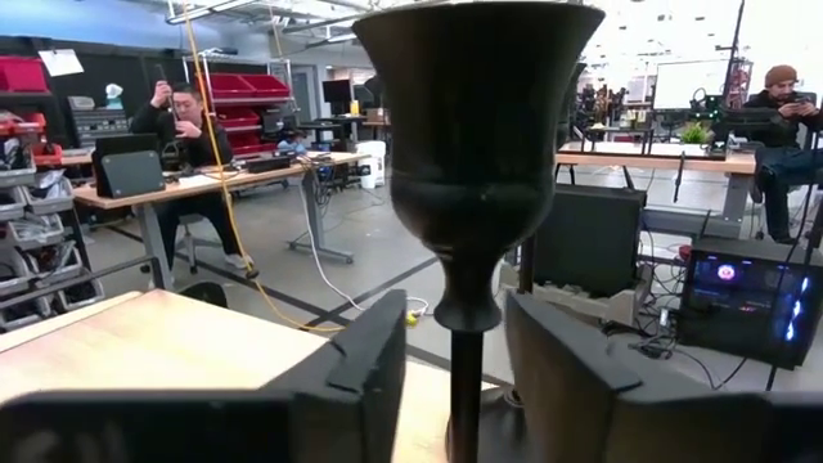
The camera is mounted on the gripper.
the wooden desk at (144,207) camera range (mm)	2237
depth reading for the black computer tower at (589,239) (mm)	2175
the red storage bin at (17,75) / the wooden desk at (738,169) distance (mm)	3137
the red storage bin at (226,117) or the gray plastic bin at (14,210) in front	gray plastic bin
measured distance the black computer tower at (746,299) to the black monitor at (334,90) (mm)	4806
